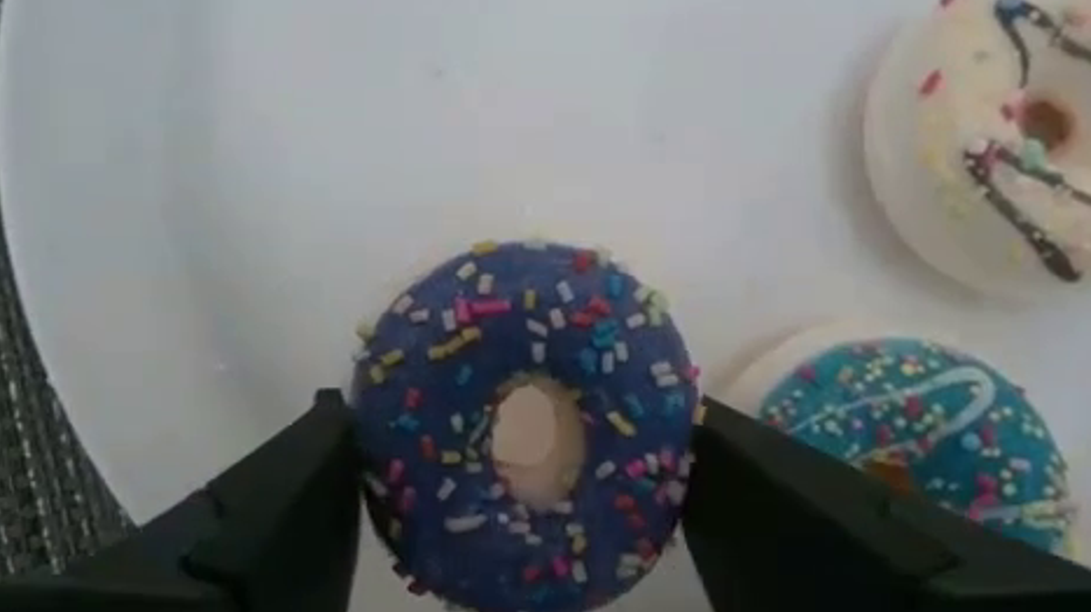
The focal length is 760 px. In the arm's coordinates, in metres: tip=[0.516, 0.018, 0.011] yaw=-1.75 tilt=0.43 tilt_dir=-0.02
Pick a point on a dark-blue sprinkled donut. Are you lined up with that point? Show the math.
Dark-blue sprinkled donut: pixel (526, 428)
Going straight down, the gripper lands at: (522, 419)
Gap right in the image: about 0.000 m
Gap up in the image: about 0.000 m
Image right, in the arm's axes = (cos(yaw), sin(yaw)) = (cos(-1.75), sin(-1.75)) = (-0.178, -0.984)
Image up, in the arm's axes = (-sin(yaw), cos(yaw)) = (0.984, -0.178)
Move = gap right * image right + gap up * image up = 0.000 * (-0.178, -0.984) + 0.000 * (0.984, -0.178) = (0.000, 0.000) m
New position = tip + move = (0.516, 0.018) + (0.000, 0.000) = (0.516, 0.018) m
Length of the move = sqrt(0.000^2 + 0.000^2) = 0.000 m
Lined up (within 0.02 m)? 0.000 < 0.02, so yes
